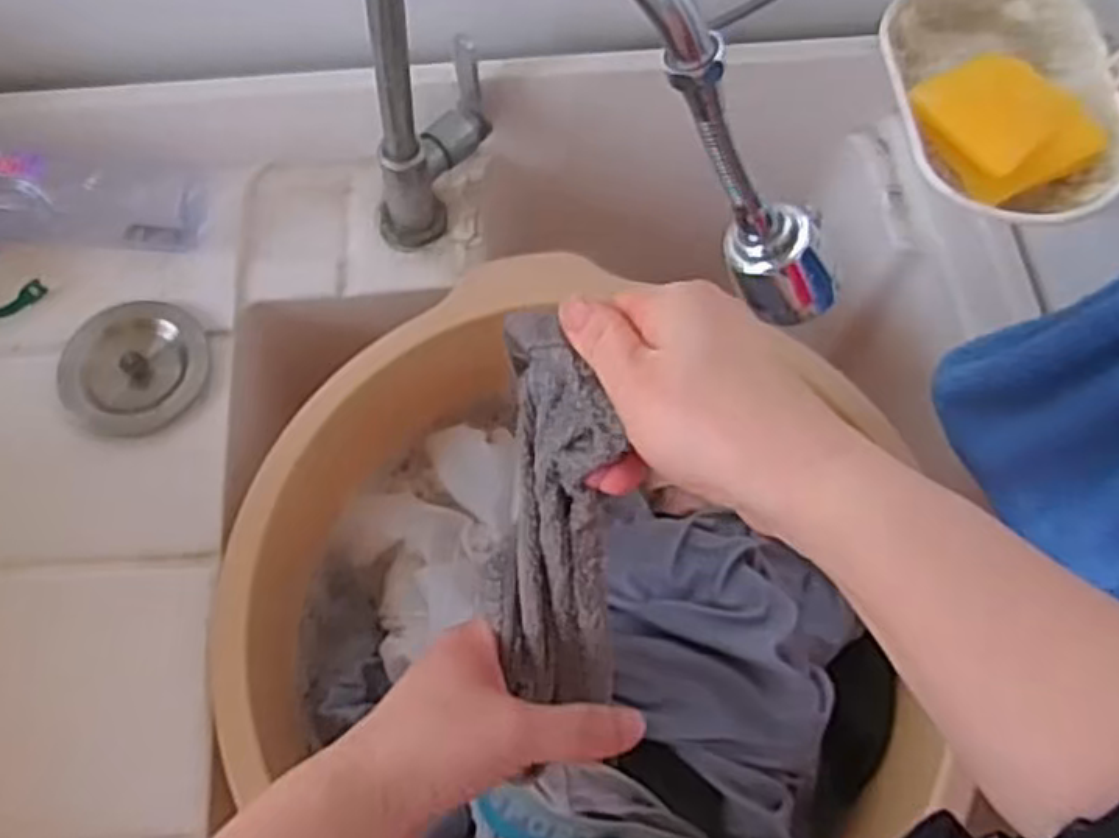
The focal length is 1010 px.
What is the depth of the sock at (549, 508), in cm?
42.0
